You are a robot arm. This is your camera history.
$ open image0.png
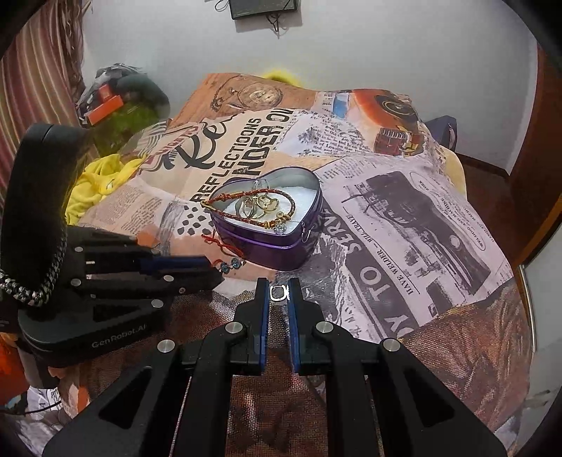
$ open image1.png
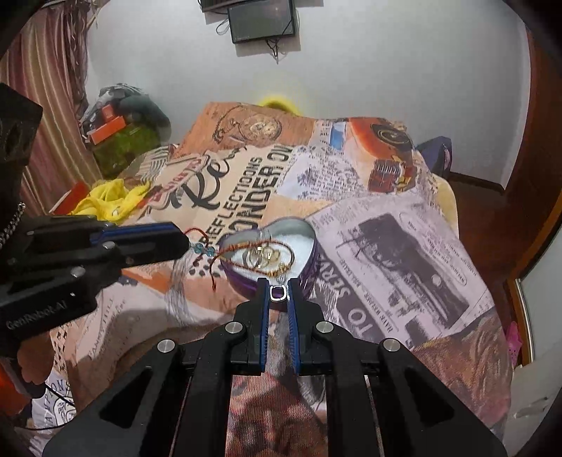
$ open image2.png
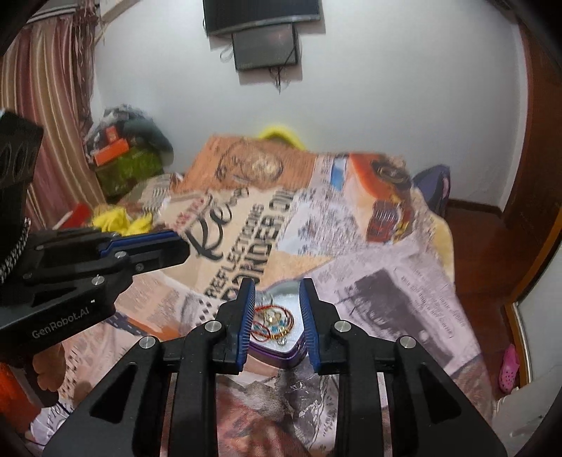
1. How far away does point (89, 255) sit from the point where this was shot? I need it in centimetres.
10.7 cm
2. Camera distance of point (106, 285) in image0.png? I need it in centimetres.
8.9 cm
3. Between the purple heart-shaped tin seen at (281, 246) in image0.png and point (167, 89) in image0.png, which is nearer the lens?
the purple heart-shaped tin seen at (281, 246) in image0.png
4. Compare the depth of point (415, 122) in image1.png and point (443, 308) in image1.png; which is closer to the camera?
point (443, 308) in image1.png
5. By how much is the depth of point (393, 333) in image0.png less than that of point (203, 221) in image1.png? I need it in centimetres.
20.1 cm
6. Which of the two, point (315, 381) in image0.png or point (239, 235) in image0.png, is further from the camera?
point (239, 235) in image0.png
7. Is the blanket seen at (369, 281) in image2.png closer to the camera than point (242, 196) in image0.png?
no
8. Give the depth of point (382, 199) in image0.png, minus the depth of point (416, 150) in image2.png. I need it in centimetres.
-97.9 cm
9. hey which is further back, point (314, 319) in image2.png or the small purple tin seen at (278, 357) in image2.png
the small purple tin seen at (278, 357) in image2.png
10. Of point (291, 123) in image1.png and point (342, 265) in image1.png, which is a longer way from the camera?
point (291, 123) in image1.png
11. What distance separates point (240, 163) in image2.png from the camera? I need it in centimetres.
64.3 cm
